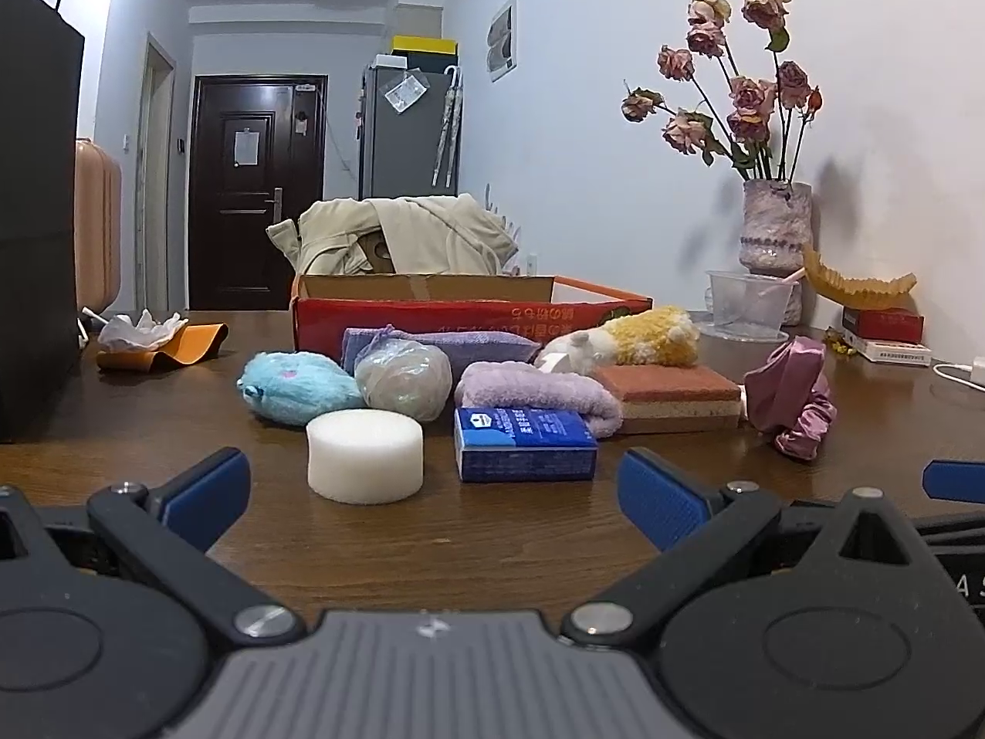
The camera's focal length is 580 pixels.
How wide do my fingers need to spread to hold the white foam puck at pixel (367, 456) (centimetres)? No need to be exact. It's about 6 centimetres across.
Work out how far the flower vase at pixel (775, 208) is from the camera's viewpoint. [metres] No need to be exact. The depth is 0.81 metres.
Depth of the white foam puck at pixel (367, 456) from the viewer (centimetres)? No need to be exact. That's 26 centimetres.
